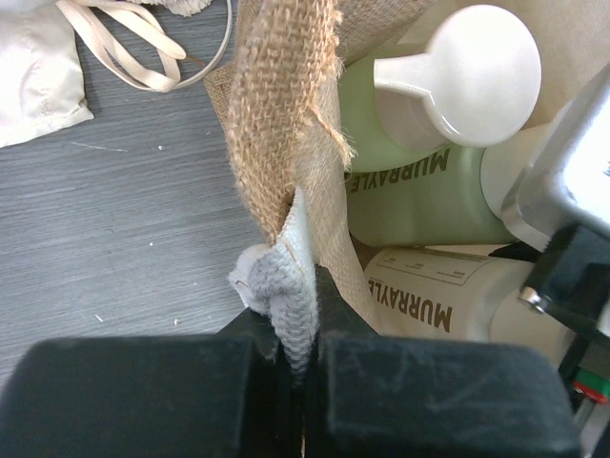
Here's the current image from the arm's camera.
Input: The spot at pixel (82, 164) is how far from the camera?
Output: Maybe 10.4 inches.
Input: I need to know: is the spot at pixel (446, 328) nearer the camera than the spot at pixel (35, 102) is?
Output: yes
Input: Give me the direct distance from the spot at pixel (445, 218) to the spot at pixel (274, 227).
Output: Just about 5.9 inches.
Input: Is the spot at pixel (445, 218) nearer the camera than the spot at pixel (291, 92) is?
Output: no
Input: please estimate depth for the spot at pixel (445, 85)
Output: Roughly 4.8 inches.
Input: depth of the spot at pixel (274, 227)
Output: 3.8 inches or so.
